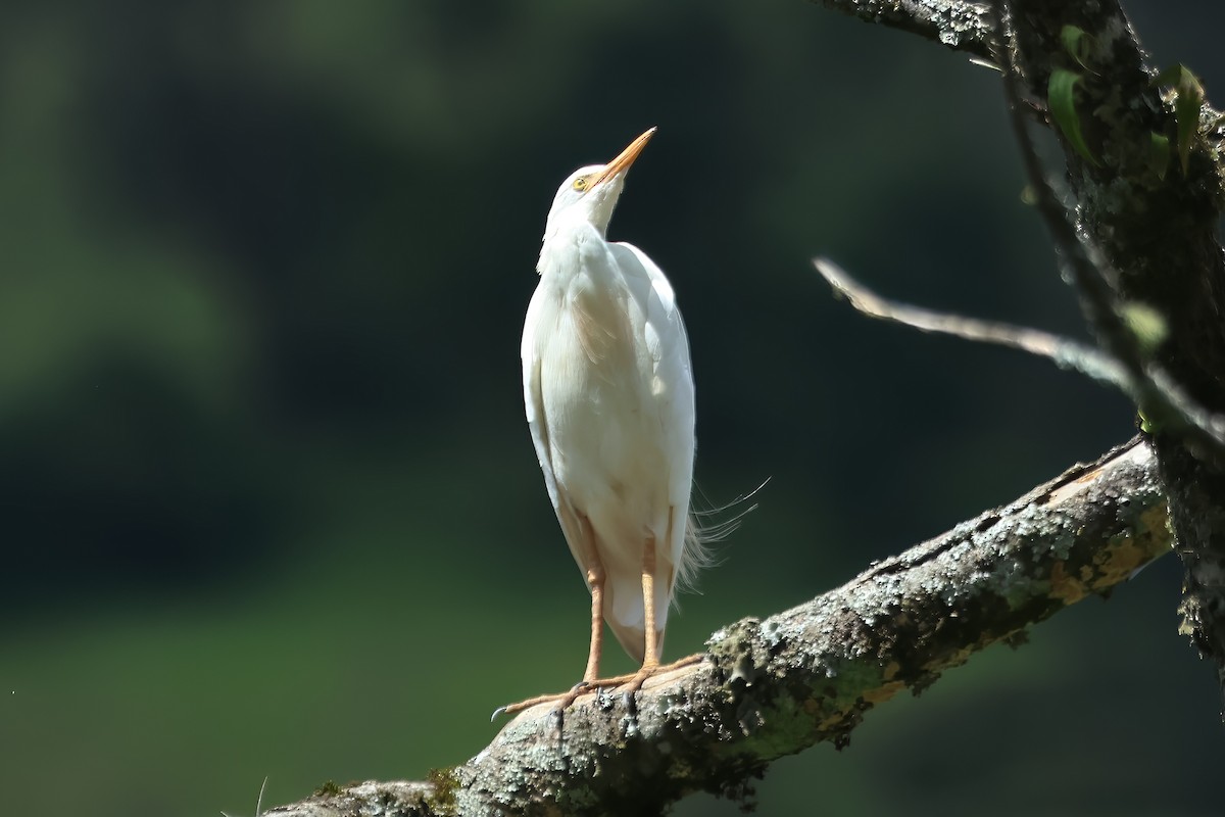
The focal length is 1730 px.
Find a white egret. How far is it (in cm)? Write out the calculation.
Position in the image: (613, 422)
Edges: (588, 166), (632, 691)
Apparent size = √((632 - 588)² + (691 - 166)²) = 527 px
Actual size ≈ 41.0 cm
Depth = focal length · actual size / apparent size = 1730 · 41.0 / 527 = 134.6 cm
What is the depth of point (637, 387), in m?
1.326
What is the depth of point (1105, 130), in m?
0.806
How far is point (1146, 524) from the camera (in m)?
0.949
